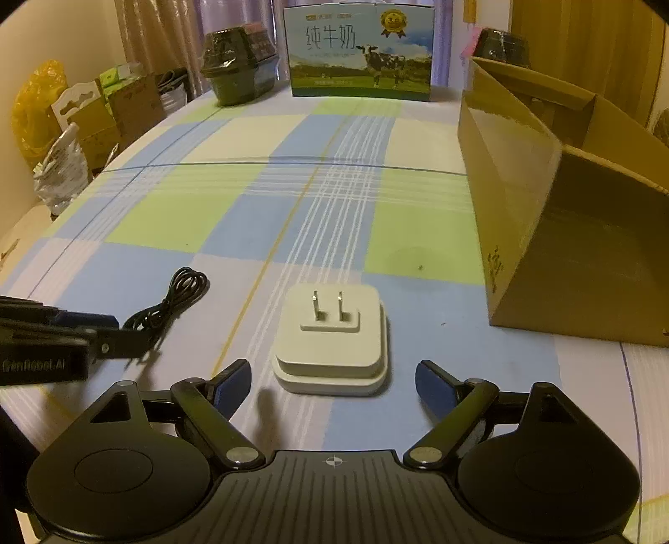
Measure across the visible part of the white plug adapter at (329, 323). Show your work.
Real span ≈ 6.3 cm
Edge pixels: (329, 395), (330, 283)
Span in the image = sqrt((330 - 329)^2 + (395 - 283)^2) = 112 px
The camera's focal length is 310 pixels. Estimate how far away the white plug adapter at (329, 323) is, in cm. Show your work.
Depth = focal length * real span / span in the image = 310 * 6.3 / 112 = 17.4 cm
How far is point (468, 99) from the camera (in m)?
0.290
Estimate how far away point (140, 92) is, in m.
0.947
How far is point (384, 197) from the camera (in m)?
0.295
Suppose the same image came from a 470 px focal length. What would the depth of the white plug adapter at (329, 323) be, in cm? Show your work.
Depth = focal length * real span / span in the image = 470 * 6.3 / 112 = 26.4 cm
